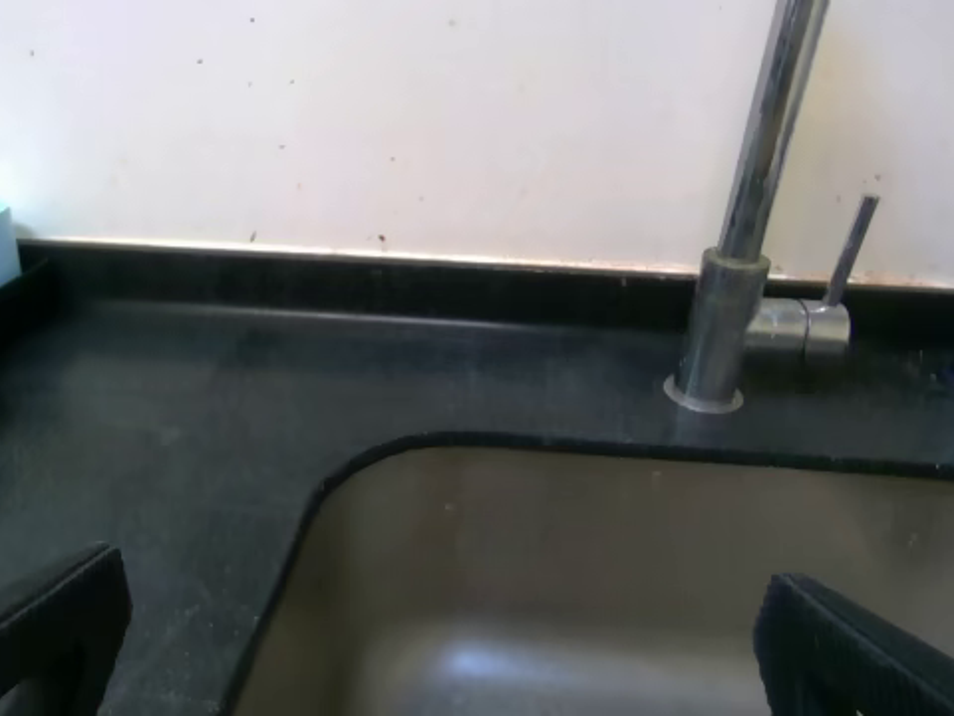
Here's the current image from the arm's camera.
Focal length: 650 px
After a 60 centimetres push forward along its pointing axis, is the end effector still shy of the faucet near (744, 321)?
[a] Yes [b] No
b

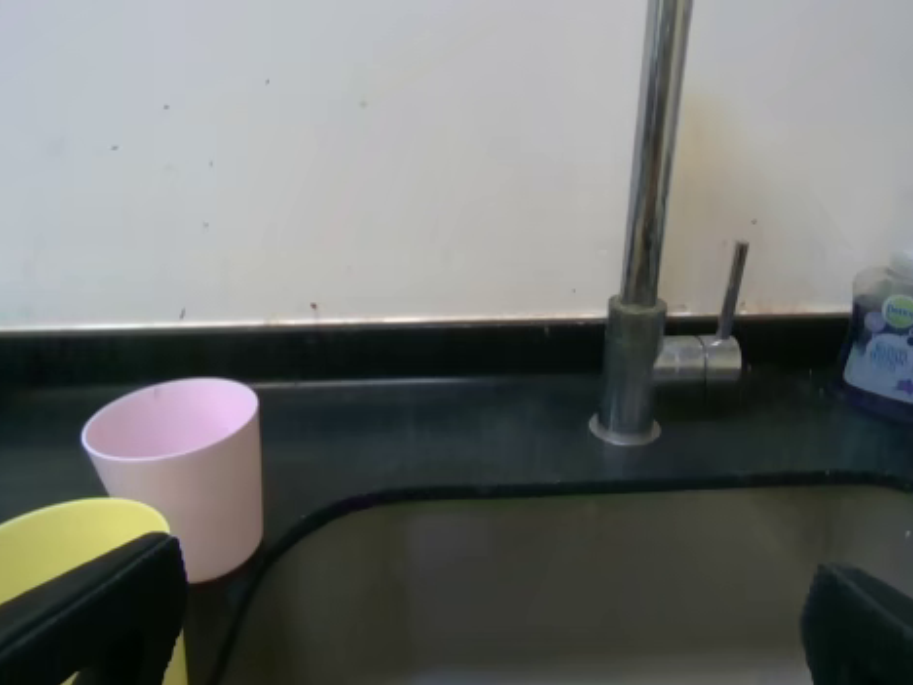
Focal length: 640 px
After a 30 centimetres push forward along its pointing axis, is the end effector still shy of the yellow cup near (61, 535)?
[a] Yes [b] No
b

